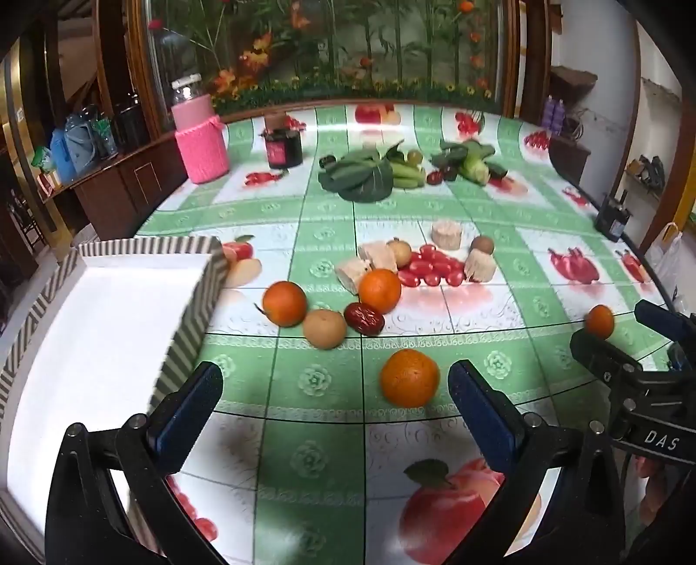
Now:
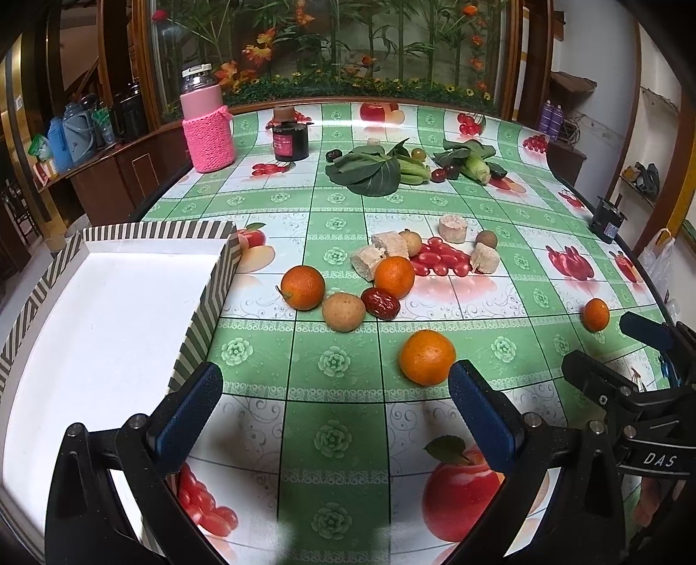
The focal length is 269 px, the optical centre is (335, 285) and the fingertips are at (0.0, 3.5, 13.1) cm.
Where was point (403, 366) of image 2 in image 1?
[383, 387]
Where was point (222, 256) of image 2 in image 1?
[205, 273]
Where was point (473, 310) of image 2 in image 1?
[465, 323]
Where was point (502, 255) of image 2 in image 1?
[500, 261]
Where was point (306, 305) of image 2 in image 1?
[286, 322]
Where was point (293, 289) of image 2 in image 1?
[272, 306]
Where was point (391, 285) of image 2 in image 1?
[375, 300]
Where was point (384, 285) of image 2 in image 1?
[367, 300]
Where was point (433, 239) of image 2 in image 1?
[425, 247]
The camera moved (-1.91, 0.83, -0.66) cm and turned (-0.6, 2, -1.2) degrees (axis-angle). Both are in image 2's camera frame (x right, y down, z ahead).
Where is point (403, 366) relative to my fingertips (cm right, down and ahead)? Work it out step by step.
Same point in image 1: (383, 387)
Lens distortion: small
Without the rotation = (383, 387) rotated by (0.6, -2, 1.2) degrees = (371, 384)
Disparity in x = 371 - 403 = -32 px
Pixels from centre = 371 - 335 = 36 px
Depth = (focal length * move right - pixels from centre * move ahead) / disparity = (269 * (-1.91) - 36 * (-0.66)) / (-32) = (-513.79 - (-23.76)) / (-32) = -490.03 / (-32) = 15.3 cm
Right of the camera ≈ 4.1 cm
Down from the camera ≈ 4.9 cm
Offset = (right, down, depth) - fingertips = (4.1, 4.9, 15.3) - (0.0, 3.5, 13.1) = (4.1, 1.4, 2.2) cm
Between the fingers? no
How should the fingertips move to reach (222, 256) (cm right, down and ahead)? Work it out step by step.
Same point in image 1: (205, 273)
Lens distortion: too large to triangulate
Estimated depth ≈ 18.6 cm
Right of the camera ≈ -8.3 cm
Down from the camera ≈ -2.1 cm
Offset = (right, down, depth) - fingertips = (-8.3, -2.1, 18.6) - (0.0, 3.5, 13.1) = (-8.3, -5.6, 5.5) cm
Between the fingers? no
